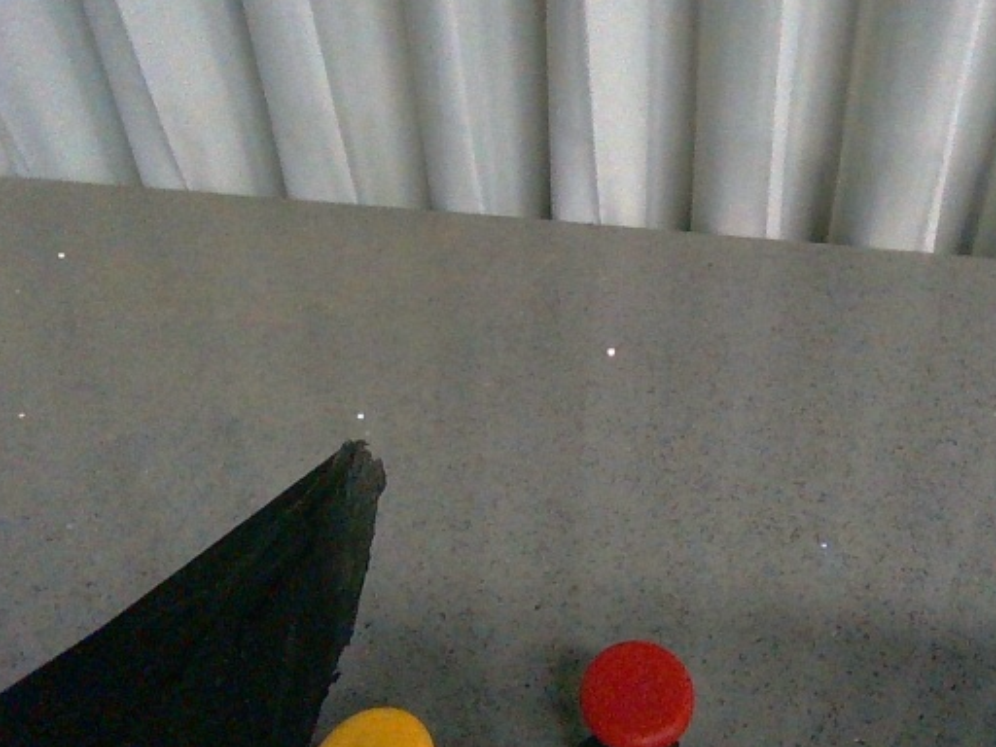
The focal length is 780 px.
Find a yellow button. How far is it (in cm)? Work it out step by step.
Pixel: (374, 738)
Edge pixels: (329, 735), (428, 735)
Size in pixels = 428 - 329 = 99 px
Actual size ~ 3.1 cm
Distance from the camera = focal length * actual size / size in pixels = 780 * 3.1 / 99 = 24.4 cm
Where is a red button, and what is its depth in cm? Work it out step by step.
Pixel: (635, 697)
Edge pixels: (580, 702), (693, 702)
Size in pixels = 693 - 580 = 113 px
Actual size ~ 3.6 cm
Distance from the camera = focal length * actual size / size in pixels = 780 * 3.6 / 113 = 24.8 cm
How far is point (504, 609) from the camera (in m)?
0.363
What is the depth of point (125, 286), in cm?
61.8
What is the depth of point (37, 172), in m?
0.751
